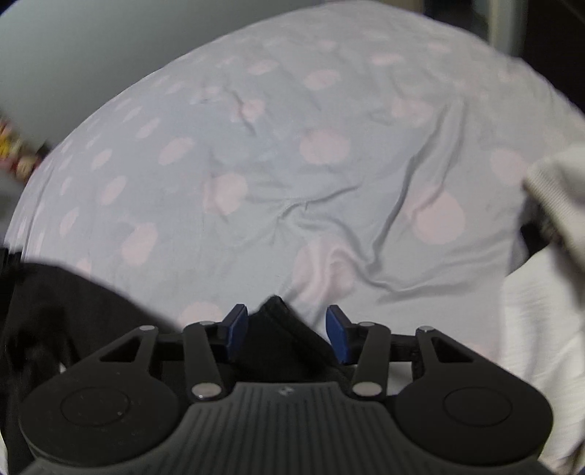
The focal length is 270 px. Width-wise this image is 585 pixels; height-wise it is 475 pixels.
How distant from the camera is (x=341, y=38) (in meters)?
0.500

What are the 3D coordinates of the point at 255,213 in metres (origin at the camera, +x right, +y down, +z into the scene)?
(-0.042, -0.038, 0.320)

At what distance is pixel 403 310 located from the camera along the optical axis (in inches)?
9.19

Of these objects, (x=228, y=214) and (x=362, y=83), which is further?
(x=362, y=83)

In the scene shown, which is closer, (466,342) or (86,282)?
(466,342)

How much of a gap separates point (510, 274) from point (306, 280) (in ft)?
0.691

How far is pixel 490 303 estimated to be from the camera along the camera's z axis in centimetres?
21.0

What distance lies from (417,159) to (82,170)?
0.689 meters

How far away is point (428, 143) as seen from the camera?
0.306 metres

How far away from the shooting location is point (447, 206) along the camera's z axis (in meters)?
0.266

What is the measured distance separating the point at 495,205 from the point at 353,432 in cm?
31.6

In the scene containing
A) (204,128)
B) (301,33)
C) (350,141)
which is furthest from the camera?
(301,33)

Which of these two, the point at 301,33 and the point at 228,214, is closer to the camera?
the point at 228,214

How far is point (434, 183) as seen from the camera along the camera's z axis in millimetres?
281

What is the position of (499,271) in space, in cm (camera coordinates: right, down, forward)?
(21.4, 2.6, 22.0)

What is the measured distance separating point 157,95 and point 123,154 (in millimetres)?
230

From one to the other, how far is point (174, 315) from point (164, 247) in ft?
0.316

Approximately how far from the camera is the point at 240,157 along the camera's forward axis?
369 mm

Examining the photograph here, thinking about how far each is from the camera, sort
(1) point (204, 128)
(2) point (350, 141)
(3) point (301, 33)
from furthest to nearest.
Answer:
(3) point (301, 33)
(1) point (204, 128)
(2) point (350, 141)

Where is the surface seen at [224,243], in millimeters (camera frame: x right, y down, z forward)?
(-78, -3, 313)

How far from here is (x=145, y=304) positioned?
0.299m

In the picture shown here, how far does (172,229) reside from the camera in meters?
0.341

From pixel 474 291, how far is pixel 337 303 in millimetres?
139
